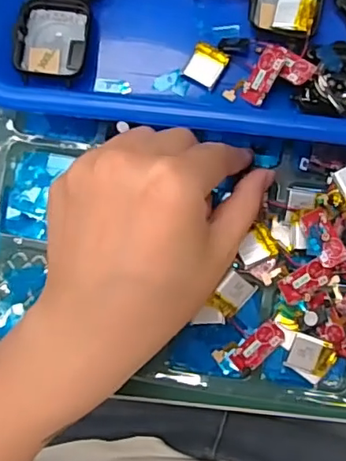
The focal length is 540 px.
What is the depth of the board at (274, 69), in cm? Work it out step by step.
Edges: (288, 49), (255, 106)
True span ~ 3.3 cm
Apparent span = sqrt((288 - 255)**2 + (106 - 49)**2) = 66 px
Distance from the camera = focal length * true span / apparent span = 540 * 3.3 / 66 = 27.0 cm
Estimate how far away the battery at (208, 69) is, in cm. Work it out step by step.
Edges: (216, 47), (196, 82)
True span ~ 2.1 cm
Apparent span = sqrt((216 - 196)**2 + (82 - 47)**2) = 40 px
Distance from the camera = focal length * true span / apparent span = 540 * 2.1 / 40 = 28.4 cm
